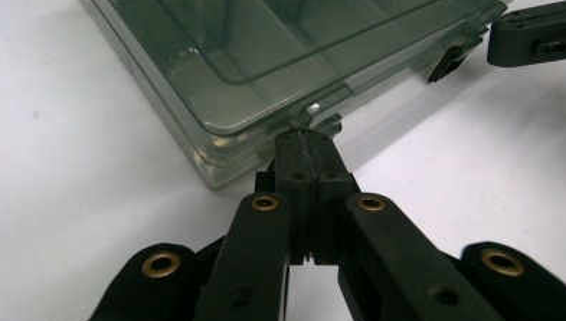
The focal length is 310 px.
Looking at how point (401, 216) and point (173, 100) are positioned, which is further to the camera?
point (173, 100)

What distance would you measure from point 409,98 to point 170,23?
136 mm

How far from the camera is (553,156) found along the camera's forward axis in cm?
18.8

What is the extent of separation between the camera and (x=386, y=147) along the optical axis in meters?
0.158

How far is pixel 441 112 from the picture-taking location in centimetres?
18.0

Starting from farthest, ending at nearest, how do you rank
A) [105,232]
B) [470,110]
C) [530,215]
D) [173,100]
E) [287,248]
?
[470,110]
[530,215]
[105,232]
[173,100]
[287,248]

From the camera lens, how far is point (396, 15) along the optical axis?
127mm

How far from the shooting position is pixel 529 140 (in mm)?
189

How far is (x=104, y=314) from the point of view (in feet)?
0.162

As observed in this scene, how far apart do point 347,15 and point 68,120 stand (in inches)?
5.06

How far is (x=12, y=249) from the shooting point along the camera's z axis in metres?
0.101

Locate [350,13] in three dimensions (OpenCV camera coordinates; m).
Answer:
(0.031, -0.067, 0.142)

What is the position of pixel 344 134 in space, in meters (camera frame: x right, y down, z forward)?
(0.031, -0.013, 0.156)

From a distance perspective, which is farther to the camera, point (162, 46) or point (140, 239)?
point (140, 239)

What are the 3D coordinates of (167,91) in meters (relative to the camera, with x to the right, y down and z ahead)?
(-0.033, -0.020, 0.090)

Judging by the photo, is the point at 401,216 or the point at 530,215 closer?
the point at 401,216

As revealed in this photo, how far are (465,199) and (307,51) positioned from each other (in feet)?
0.372

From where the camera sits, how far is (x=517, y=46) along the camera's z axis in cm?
15.9

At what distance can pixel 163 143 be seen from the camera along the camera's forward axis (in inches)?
5.13

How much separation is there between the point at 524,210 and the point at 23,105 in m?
0.238

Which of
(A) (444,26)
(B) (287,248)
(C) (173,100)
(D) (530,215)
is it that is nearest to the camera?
(B) (287,248)

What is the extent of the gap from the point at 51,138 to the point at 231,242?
10.2 cm
